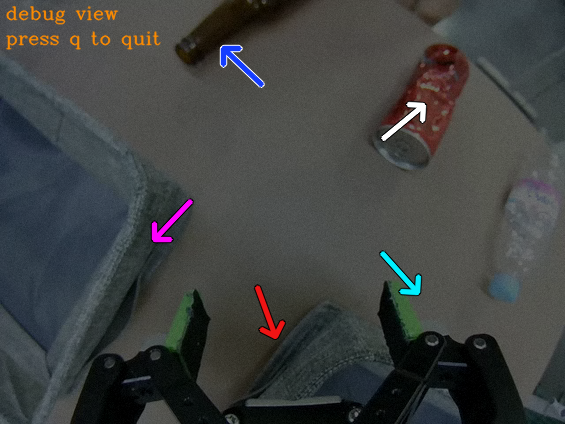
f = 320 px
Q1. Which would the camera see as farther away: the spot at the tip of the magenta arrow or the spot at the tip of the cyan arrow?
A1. the spot at the tip of the cyan arrow

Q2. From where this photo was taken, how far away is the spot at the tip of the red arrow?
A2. 244 millimetres

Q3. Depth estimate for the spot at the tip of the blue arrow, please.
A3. 263 millimetres

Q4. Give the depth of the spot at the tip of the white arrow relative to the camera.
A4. 230 millimetres

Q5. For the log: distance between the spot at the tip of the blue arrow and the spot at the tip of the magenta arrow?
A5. 183 millimetres

